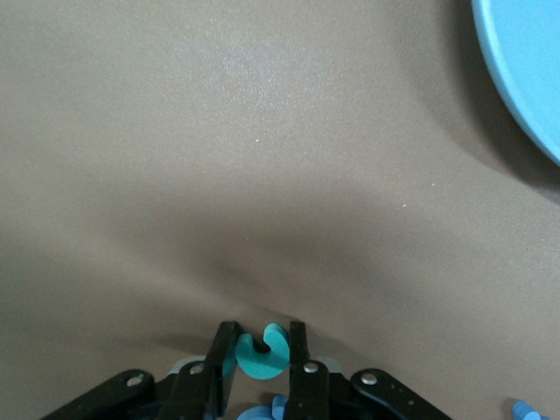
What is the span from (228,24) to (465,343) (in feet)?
0.590

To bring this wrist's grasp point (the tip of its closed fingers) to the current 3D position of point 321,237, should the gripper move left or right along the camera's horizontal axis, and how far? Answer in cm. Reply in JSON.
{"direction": "right", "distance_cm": 2.8}

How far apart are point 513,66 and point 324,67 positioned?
71mm

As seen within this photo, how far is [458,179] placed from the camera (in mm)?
150

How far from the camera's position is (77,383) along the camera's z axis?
160 millimetres

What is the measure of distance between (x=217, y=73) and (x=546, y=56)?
13.2 centimetres

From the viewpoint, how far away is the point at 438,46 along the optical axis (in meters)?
0.140

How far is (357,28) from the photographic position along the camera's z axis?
0.139 meters

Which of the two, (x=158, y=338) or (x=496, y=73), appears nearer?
(x=496, y=73)

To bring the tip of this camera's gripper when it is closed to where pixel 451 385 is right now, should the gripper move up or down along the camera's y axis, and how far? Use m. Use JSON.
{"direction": "down", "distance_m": 0.023}

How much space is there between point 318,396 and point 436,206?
0.098 m

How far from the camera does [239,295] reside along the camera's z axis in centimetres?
15.6

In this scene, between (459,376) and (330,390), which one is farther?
(459,376)

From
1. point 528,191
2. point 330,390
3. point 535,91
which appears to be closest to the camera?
point 330,390

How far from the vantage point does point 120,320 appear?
156mm

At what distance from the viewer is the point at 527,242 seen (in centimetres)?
15.5

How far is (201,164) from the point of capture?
14.6 cm

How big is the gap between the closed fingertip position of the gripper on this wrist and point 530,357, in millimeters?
132

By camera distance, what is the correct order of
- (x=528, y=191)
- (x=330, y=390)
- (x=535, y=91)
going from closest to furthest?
(x=330, y=390), (x=535, y=91), (x=528, y=191)

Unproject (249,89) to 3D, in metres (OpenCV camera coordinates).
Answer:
(-0.014, -0.052, 0.141)

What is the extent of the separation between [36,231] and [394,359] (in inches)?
6.88

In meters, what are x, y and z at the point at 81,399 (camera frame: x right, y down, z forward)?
(-0.060, 0.055, 0.100)

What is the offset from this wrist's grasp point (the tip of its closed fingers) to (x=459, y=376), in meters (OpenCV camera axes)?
(0.097, 0.018, 0.001)

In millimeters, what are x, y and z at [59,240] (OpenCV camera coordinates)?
(-99, 12, 149)

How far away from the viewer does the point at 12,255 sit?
0.491ft

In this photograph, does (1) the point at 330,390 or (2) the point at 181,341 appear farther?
(2) the point at 181,341

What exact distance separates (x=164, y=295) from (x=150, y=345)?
26 millimetres
